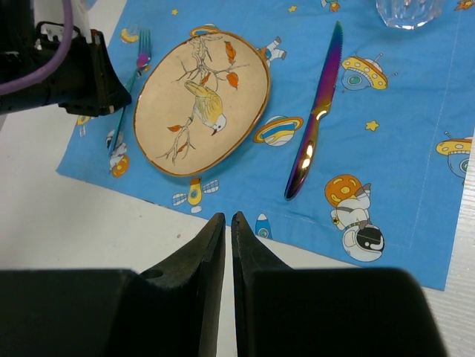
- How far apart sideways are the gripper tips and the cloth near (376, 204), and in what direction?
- 0.134m to the right
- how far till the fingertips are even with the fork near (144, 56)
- about 0.378m
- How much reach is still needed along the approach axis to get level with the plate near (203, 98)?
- about 0.250m
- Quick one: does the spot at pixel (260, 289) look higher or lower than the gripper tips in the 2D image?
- lower
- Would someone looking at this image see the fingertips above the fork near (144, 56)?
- no
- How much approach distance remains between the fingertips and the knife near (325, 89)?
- about 0.203m
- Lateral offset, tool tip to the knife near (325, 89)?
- 0.102m to the right
